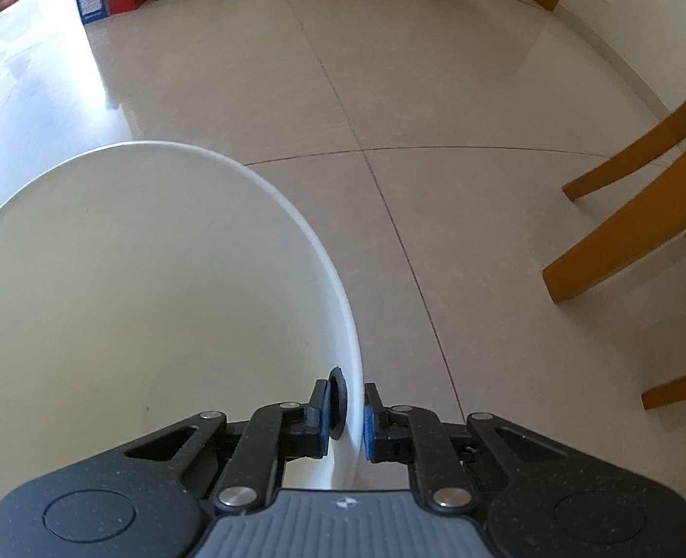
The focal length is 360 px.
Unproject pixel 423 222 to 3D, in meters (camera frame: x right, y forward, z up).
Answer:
(0.112, 0.494, 0.080)

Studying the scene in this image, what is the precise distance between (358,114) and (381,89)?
10.0cm

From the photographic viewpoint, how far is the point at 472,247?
0.490 metres

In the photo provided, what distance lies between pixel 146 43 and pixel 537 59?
3.518 feet

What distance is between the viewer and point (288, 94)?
0.572 metres

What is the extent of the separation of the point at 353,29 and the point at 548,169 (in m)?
0.545

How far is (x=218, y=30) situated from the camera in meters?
0.653

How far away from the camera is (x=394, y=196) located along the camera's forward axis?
50.6 centimetres

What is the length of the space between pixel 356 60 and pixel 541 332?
0.614 meters

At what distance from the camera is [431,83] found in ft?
2.139

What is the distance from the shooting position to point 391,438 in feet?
0.279

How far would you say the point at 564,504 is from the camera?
0.046 metres

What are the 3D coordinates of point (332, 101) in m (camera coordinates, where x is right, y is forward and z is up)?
(-0.018, 0.578, 0.311)

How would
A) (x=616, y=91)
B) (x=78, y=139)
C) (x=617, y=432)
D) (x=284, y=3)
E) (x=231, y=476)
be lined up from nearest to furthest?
1. (x=231, y=476)
2. (x=617, y=432)
3. (x=78, y=139)
4. (x=284, y=3)
5. (x=616, y=91)

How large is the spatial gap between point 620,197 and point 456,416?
653mm

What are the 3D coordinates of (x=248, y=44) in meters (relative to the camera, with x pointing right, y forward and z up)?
(-0.198, 0.634, 0.503)

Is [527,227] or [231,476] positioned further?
[527,227]

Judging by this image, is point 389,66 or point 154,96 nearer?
point 154,96

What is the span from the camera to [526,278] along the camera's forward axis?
1.591ft

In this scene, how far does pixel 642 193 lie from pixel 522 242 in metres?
0.227

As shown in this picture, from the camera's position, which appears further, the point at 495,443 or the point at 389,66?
the point at 389,66

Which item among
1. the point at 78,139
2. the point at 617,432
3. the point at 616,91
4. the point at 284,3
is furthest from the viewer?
the point at 616,91

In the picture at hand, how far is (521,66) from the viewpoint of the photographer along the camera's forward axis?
2.594 ft
